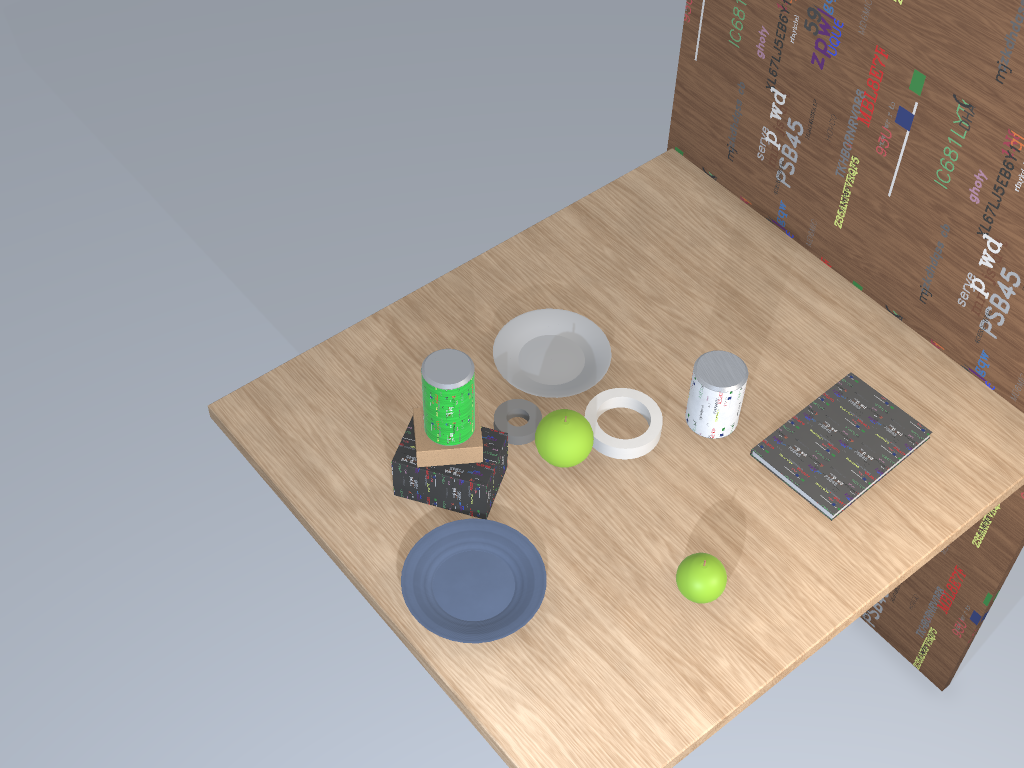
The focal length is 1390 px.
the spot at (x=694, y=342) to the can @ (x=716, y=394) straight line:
0.21 metres.
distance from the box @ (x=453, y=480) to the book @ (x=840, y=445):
0.54 metres.
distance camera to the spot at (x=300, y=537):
2.68 metres.
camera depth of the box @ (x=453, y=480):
1.81 metres.
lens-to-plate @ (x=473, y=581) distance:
1.79 metres.
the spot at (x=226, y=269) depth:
3.14 metres.
